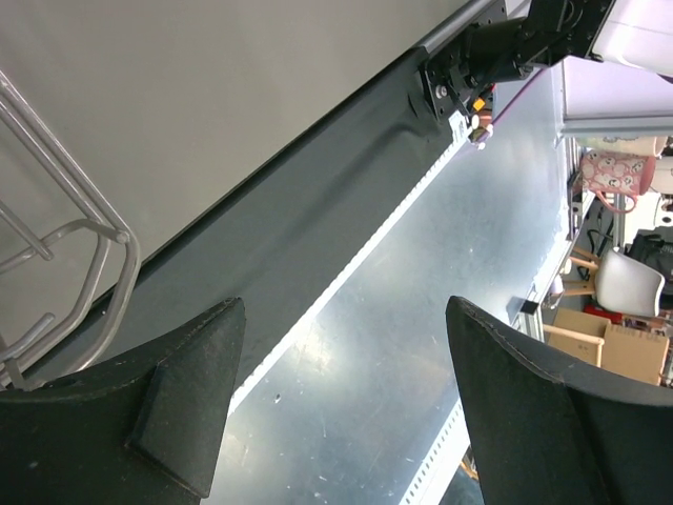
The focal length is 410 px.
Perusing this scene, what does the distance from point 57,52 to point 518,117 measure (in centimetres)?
58.2

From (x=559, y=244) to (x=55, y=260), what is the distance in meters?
0.90

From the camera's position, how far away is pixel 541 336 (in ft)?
2.60

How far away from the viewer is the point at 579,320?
3.68m

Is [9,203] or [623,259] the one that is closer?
[9,203]

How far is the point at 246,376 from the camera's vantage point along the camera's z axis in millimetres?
317

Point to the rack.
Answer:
[74, 225]

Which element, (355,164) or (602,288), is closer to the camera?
(355,164)

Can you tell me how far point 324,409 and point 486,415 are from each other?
0.31 meters

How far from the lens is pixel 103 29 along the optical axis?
8.33 inches

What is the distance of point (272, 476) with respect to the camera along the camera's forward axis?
1.170 feet

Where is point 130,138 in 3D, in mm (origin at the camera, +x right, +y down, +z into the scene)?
(-119, -65, 231)

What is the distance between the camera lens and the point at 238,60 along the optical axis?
0.27 metres

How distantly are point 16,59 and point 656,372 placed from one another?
4.30 m

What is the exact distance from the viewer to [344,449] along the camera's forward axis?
42.8 centimetres

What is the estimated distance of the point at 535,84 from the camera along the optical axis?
0.63m

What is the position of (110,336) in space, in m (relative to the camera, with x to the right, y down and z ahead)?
(-0.086, 0.031, 0.152)

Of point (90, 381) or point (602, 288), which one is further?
point (602, 288)
